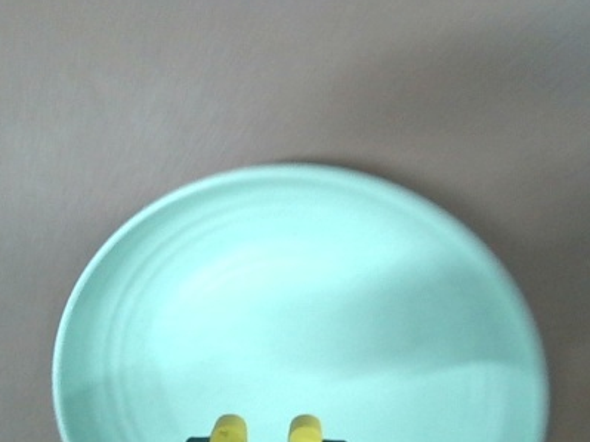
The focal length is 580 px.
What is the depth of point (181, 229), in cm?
22.8
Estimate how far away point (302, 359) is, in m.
0.247
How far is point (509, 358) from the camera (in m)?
0.226
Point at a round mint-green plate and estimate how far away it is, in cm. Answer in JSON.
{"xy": [272, 294], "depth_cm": 23.9}
